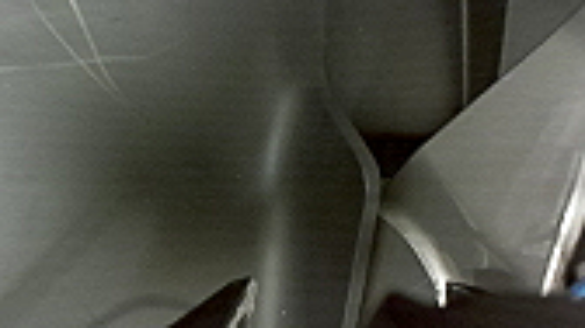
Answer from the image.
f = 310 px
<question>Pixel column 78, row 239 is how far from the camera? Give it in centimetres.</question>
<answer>about 12.7 cm</answer>
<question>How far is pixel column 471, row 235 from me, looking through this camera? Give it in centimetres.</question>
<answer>about 13.6 cm</answer>
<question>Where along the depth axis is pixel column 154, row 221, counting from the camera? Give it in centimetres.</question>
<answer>about 14.3 cm</answer>
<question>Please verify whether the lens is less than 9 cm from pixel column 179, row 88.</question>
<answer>no</answer>
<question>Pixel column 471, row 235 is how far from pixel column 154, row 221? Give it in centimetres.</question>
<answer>about 14.2 cm</answer>
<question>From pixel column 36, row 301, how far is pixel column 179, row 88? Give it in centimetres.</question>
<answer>about 10.3 cm</answer>
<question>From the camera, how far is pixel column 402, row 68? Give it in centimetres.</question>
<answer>about 25.3 cm</answer>
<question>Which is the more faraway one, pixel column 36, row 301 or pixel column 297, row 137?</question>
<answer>pixel column 297, row 137</answer>
